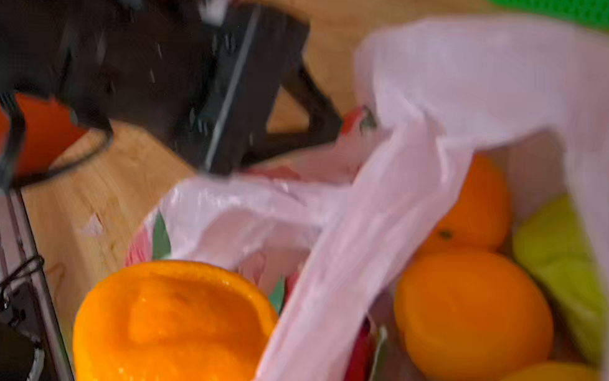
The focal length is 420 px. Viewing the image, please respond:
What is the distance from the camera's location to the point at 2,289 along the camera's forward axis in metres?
0.397

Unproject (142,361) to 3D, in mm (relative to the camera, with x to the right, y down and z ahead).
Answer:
(-32, 32, 77)

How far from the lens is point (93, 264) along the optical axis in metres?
0.411

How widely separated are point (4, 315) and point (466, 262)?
0.432 m

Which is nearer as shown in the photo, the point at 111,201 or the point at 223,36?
the point at 223,36

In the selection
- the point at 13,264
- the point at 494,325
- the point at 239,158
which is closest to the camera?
the point at 239,158

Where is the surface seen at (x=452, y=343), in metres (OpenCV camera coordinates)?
(0.074, 0.078, 0.260)

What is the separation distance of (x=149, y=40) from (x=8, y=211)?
0.509 m

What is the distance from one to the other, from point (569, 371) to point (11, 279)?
18.84 inches

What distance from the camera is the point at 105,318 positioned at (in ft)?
0.262

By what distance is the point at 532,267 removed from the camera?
28.3 centimetres

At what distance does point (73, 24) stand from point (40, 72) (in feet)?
0.067

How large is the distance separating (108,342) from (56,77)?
0.341ft

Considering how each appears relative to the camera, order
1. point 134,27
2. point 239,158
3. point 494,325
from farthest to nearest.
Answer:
point 494,325 > point 239,158 > point 134,27

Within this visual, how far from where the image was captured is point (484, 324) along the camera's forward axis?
0.260m

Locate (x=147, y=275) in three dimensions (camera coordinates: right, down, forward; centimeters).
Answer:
(-3.5, 1.8, 8.8)

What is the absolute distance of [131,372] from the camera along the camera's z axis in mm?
75

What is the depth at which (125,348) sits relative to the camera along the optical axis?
0.254 ft

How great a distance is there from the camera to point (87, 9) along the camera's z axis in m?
0.135

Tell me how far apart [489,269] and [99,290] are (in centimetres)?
23.7

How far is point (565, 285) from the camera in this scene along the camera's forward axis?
0.881 ft

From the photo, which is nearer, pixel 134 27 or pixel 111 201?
pixel 134 27

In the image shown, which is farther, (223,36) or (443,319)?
(443,319)
